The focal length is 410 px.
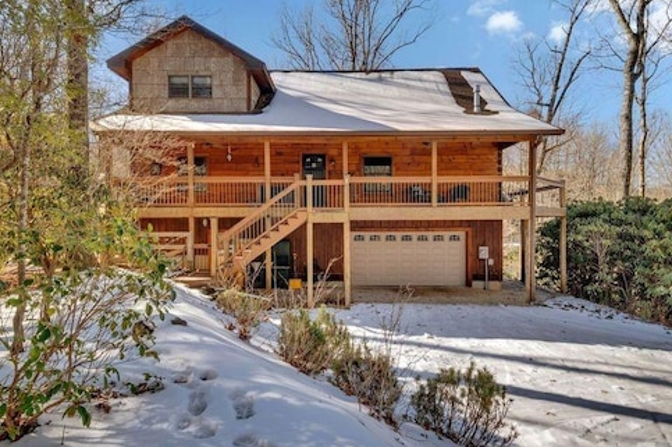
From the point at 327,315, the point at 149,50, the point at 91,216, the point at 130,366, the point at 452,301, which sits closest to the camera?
the point at 91,216

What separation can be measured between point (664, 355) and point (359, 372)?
6.63 meters

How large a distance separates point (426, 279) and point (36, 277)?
1233 centimetres

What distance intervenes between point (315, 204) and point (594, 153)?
3088cm

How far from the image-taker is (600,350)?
25.9 ft

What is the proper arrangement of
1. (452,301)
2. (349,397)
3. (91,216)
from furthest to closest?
(452,301) > (349,397) > (91,216)

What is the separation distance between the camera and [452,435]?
4315 mm

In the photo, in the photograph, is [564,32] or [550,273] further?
[564,32]

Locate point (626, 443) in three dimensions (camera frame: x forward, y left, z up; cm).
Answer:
(473, -341, -258)

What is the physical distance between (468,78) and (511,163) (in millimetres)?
18951

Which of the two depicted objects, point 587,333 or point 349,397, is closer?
point 349,397

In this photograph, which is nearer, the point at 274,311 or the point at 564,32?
the point at 274,311

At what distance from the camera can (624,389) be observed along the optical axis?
619 cm

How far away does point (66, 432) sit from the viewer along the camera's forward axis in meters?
2.63

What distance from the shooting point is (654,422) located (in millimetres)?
5235

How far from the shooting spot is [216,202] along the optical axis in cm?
1277

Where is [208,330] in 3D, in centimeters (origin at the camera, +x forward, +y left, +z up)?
(499, 158, -132)

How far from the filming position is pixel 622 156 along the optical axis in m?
15.2

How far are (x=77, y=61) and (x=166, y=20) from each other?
733 centimetres

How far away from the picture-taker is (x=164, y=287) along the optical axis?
2.79 metres

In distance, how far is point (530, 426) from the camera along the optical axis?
16.4 feet

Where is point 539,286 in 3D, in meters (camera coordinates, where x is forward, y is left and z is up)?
(14.35, -7.20, -2.22)

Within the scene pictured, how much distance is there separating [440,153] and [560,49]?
1420 cm
